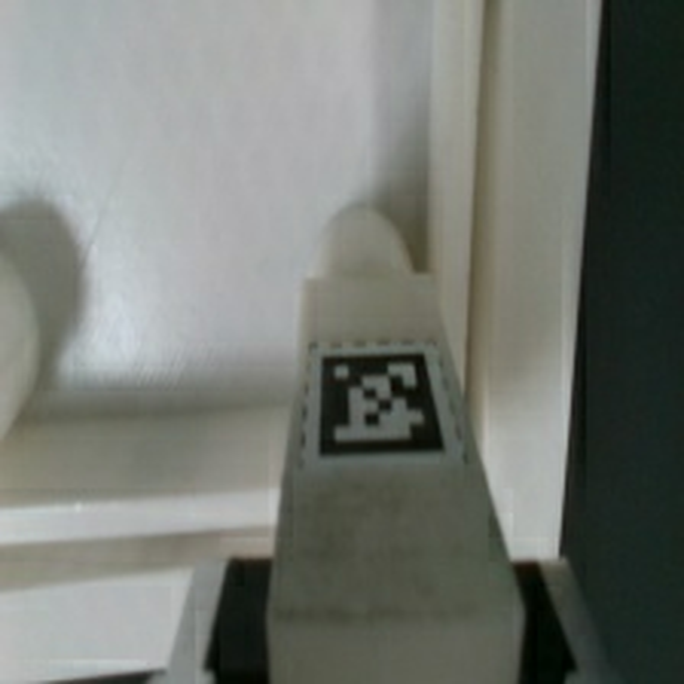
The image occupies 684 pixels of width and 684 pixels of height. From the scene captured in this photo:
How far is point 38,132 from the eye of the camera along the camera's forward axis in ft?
0.43

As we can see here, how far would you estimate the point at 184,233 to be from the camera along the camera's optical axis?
13.9cm

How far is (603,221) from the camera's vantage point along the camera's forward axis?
0.462 ft

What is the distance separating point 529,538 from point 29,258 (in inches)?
5.90

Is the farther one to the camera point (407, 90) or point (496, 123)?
point (407, 90)

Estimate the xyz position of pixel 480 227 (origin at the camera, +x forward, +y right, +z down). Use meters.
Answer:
(0.113, 0.031, -0.014)

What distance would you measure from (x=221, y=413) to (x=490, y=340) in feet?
0.27

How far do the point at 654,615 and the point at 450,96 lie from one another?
0.14 m

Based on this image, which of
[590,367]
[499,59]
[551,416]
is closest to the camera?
[499,59]

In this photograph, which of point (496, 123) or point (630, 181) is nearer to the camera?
point (496, 123)

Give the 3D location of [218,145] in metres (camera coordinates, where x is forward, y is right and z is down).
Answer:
(0.133, -0.036, -0.030)

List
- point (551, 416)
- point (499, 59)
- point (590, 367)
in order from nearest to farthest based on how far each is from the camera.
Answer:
1. point (499, 59)
2. point (551, 416)
3. point (590, 367)

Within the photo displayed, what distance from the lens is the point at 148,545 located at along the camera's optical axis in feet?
0.44

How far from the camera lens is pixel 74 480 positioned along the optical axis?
137 millimetres

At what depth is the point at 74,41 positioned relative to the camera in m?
0.13

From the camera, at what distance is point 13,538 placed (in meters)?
0.13

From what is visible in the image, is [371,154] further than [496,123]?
Yes

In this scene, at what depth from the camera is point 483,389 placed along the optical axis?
123 millimetres

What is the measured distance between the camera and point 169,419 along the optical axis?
151 mm

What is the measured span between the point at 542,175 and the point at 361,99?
0.05m

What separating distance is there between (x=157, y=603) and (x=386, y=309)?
3.40 inches

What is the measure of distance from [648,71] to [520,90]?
5.3 cm

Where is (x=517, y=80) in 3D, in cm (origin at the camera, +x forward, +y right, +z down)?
(10.4, 3.7, -3.1)
